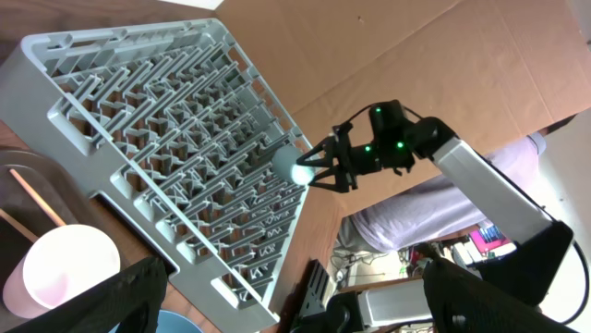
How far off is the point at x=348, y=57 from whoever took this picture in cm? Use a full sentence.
The distance between the lens and the point at x=348, y=57 is 87.8 cm.
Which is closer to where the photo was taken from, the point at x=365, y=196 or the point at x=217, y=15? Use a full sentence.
From the camera's viewpoint, the closer of the point at x=365, y=196 and the point at x=217, y=15 is the point at x=217, y=15.
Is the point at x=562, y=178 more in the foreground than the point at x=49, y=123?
No.
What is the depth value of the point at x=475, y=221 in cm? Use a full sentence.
The estimated depth of the point at x=475, y=221 from the camera is 120.7 cm.
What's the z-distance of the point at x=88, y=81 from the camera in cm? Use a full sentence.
The picture puts the point at x=88, y=81 at a depth of 37.3 cm.
